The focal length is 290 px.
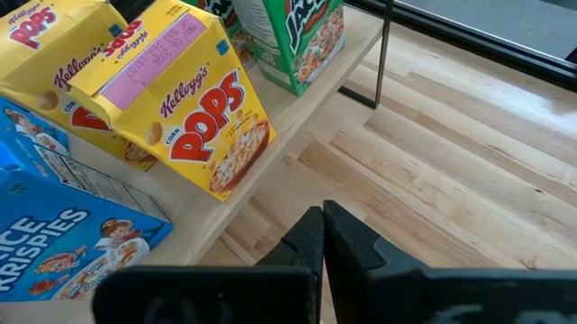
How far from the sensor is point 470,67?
408 mm

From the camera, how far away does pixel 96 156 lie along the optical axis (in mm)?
276

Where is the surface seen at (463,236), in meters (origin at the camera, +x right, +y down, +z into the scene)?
(0.191, 0.083, 0.327)

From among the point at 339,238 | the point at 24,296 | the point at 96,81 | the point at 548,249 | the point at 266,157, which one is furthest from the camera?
the point at 548,249

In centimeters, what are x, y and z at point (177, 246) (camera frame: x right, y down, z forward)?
(-9.1, 6.5, 22.6)

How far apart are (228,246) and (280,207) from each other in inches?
3.24

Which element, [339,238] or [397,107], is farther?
[397,107]

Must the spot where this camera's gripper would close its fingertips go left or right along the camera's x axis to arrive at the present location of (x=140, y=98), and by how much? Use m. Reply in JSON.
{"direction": "left", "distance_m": 0.080}

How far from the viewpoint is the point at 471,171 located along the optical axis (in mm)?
353

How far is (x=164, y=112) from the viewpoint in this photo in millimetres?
146

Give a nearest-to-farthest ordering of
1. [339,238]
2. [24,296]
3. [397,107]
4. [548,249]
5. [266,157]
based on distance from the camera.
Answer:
[339,238] → [24,296] → [266,157] → [548,249] → [397,107]

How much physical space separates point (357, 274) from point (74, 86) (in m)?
0.143

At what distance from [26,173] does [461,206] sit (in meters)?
0.381

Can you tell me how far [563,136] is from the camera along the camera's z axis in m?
0.348

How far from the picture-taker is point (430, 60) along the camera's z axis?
426mm

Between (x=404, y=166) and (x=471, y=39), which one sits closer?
(x=404, y=166)

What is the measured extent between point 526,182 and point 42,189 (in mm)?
437

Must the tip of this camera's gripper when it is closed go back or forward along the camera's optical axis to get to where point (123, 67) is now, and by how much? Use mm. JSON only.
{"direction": "forward", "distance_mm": 20}

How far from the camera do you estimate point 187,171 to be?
0.590 feet

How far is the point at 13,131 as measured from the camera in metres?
0.155

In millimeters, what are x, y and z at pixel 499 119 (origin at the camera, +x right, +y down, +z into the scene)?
(263, -55, 371)

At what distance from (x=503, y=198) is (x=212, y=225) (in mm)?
323

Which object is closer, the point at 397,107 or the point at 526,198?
the point at 526,198

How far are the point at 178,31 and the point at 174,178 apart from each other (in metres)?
0.146

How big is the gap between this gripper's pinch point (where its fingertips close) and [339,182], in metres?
0.274

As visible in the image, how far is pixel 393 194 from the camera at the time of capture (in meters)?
0.359

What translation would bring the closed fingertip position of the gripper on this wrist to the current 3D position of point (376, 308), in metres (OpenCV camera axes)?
(0.004, 0.008, -0.056)
